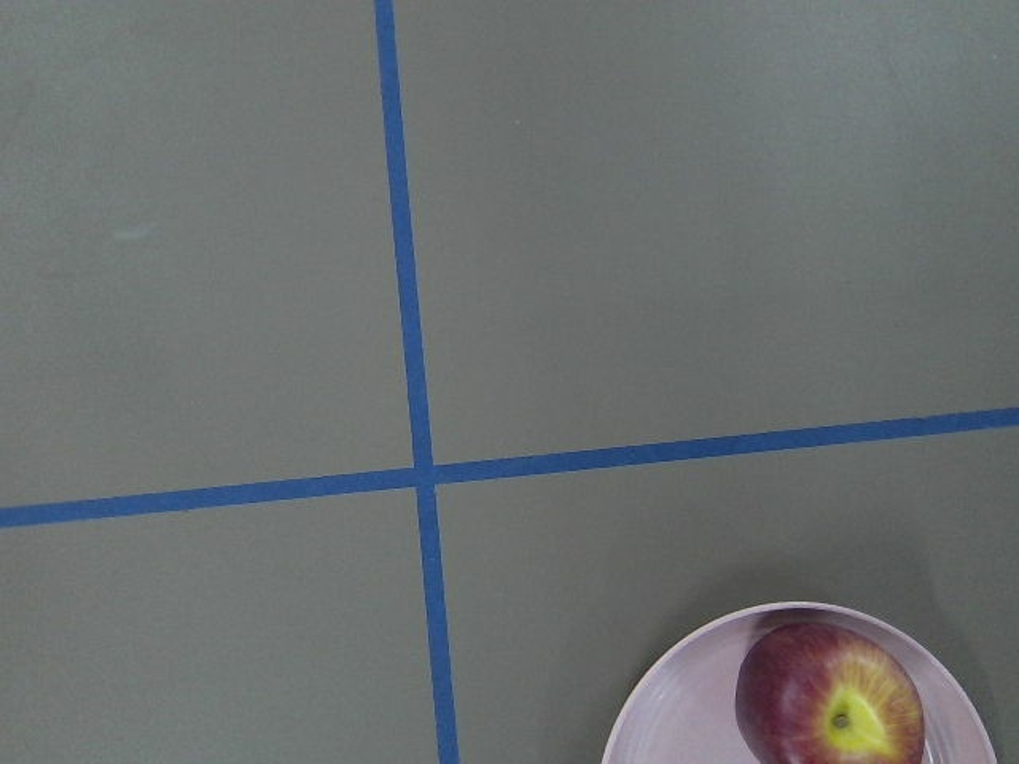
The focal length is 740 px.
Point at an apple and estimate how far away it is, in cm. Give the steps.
Location: (822, 693)
Opposite edges: (736, 693), (917, 693)
Span in the image = 917 − 736 = 181 px
Physical span ≈ 7.7 cm
Distance from the camera = focal length × physical span / span in the image = 740 × 7.7 / 181 = 31.5 cm
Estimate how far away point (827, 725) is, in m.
0.316
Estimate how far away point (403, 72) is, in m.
0.408
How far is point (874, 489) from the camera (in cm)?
39.8
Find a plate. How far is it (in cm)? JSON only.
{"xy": [677, 717], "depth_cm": 37.4}
